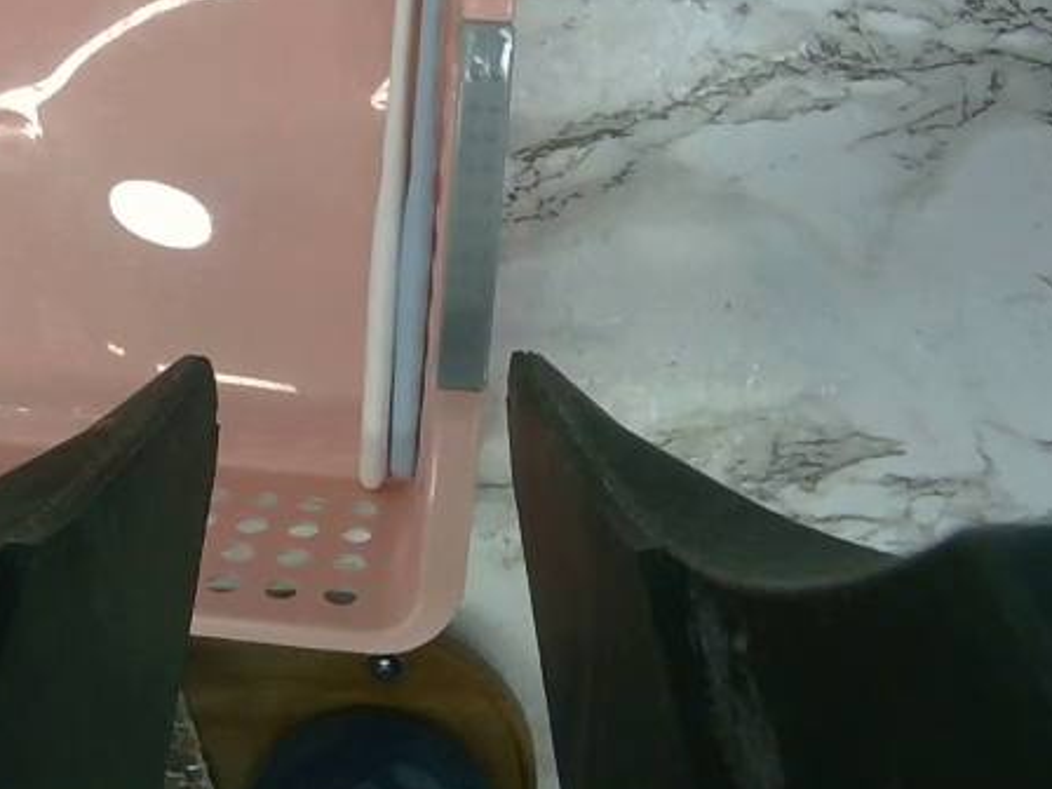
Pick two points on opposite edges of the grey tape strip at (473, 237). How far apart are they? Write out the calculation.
Actual size ≈ 7.8 cm
Opposite edges: (463, 388), (489, 25)
Apparent size = sqrt((489 - 463)^2 + (388 - 25)^2) = 364 px
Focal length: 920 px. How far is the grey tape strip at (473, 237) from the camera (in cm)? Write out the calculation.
Distance from the camera = focal length * actual size / apparent size = 920 * 7.8 / 364 = 19.7 cm
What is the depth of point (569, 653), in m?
0.095
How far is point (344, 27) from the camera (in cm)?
27.1
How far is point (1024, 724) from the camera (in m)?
0.031
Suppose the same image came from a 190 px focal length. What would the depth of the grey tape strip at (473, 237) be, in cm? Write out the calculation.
Distance from the camera = focal length * actual size / apparent size = 190 * 7.8 / 364 = 4.1 cm
